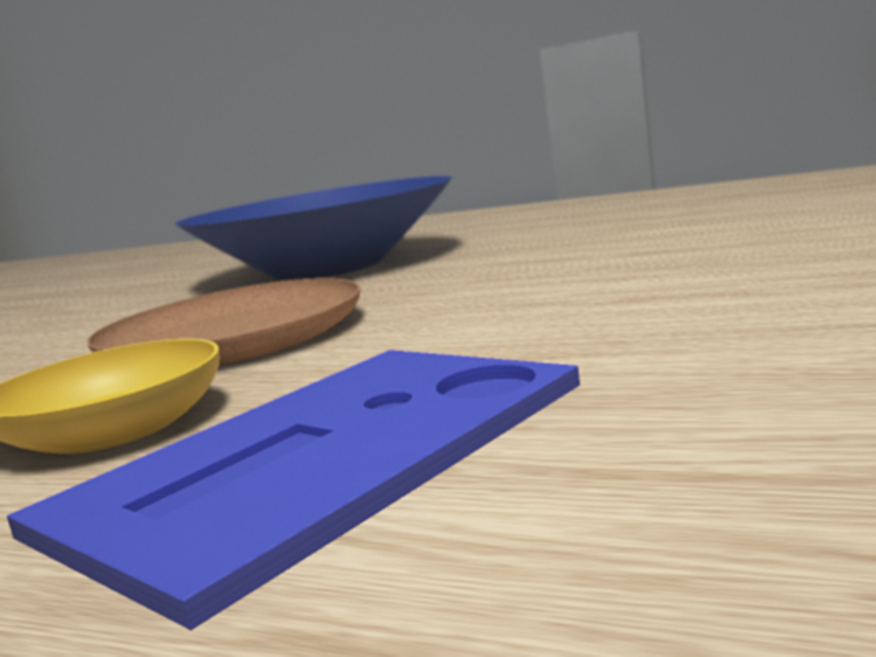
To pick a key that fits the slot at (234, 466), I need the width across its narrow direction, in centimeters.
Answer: About 2 cm
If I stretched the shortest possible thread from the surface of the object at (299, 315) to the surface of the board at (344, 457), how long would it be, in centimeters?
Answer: About 8 cm
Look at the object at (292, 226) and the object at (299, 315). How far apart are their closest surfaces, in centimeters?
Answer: About 6 cm
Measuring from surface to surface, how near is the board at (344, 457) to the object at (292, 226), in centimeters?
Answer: About 25 cm
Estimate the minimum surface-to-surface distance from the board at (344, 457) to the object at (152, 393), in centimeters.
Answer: About 3 cm
